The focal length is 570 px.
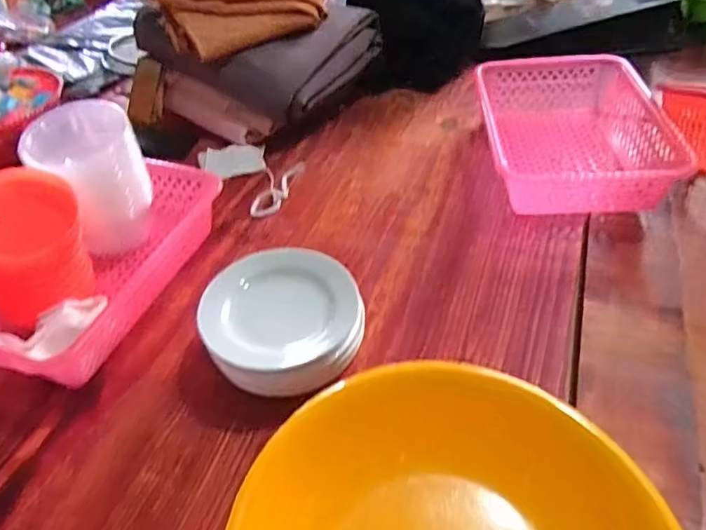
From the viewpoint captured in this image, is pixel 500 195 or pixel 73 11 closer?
pixel 500 195

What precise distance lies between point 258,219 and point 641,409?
470 mm

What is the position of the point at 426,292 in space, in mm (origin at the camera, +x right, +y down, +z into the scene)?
(80, 30, 625)

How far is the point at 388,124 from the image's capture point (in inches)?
34.96

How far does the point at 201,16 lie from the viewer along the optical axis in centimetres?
81.5

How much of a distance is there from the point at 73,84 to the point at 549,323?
3.101ft

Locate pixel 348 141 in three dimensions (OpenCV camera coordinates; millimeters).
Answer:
(-7, -189, 859)

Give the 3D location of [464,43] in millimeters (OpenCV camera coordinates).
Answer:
(186, -370, 945)

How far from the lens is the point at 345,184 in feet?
2.556

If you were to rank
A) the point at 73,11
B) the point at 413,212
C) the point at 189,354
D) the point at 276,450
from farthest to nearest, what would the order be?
the point at 73,11
the point at 413,212
the point at 189,354
the point at 276,450

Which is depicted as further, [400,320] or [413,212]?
[413,212]

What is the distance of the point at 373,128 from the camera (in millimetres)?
882

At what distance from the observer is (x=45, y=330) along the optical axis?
1.833 ft

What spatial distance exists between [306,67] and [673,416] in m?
0.634

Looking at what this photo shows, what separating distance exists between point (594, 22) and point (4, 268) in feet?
3.136

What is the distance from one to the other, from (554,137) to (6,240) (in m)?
0.713

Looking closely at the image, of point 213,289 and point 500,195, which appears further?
point 500,195

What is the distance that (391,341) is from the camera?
57.5 cm

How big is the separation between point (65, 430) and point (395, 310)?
341mm

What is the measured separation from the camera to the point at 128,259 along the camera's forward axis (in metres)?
0.699

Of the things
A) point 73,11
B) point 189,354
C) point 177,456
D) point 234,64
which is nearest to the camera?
point 177,456

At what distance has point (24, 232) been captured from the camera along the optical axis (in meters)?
0.534

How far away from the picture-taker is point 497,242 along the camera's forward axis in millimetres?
677
